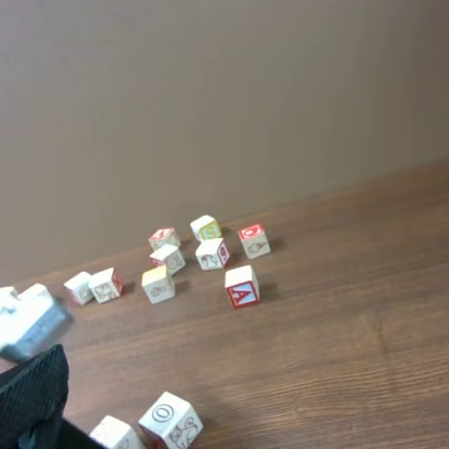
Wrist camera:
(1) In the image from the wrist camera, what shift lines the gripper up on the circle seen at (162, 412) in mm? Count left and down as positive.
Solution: [74, 177]
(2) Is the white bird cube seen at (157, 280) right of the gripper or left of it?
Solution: left
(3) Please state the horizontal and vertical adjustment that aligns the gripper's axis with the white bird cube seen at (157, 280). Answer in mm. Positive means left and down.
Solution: [126, 188]
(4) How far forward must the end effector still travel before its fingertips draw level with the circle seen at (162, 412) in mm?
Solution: 138
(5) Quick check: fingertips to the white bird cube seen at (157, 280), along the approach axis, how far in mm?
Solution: 333
